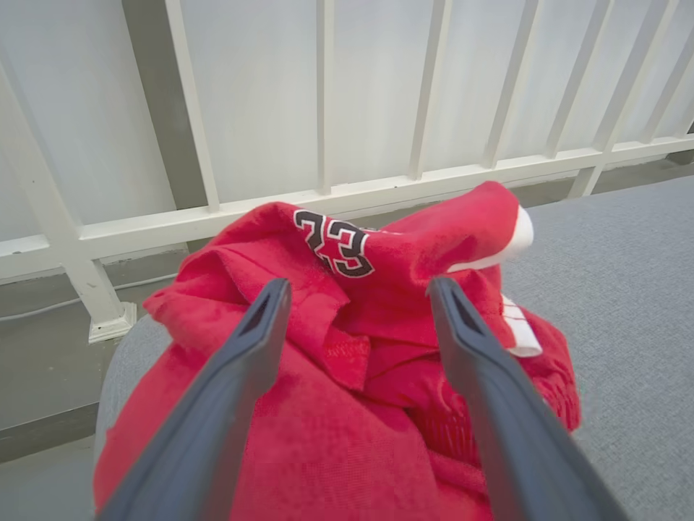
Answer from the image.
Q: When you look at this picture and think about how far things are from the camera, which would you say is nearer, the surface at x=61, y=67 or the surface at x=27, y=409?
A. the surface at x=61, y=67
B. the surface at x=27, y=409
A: B
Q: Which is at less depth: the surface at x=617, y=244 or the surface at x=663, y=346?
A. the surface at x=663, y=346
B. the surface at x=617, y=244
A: A
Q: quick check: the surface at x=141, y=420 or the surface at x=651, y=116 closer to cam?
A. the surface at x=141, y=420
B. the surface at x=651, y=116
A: A
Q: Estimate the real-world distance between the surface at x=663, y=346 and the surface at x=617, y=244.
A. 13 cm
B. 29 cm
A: A
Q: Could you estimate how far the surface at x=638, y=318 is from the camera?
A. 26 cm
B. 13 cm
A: A
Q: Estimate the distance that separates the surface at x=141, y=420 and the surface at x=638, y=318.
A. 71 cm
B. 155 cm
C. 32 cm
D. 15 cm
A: C
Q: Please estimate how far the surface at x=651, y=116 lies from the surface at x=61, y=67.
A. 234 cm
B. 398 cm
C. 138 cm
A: C
